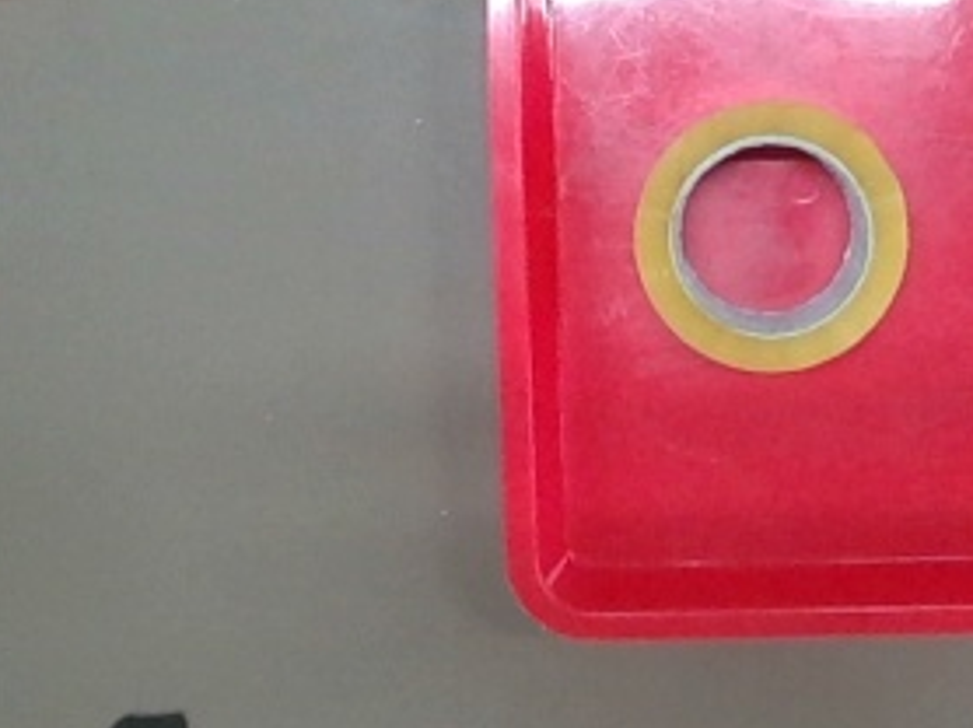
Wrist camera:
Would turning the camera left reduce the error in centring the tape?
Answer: No
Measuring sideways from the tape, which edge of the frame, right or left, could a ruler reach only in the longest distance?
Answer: Left
